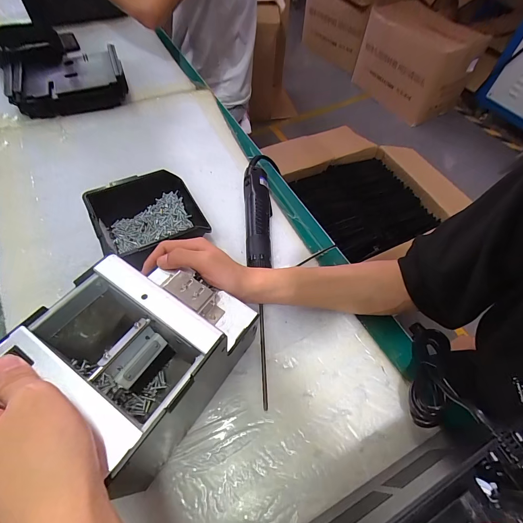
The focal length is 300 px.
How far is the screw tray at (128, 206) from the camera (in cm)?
42.6
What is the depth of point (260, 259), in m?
0.409
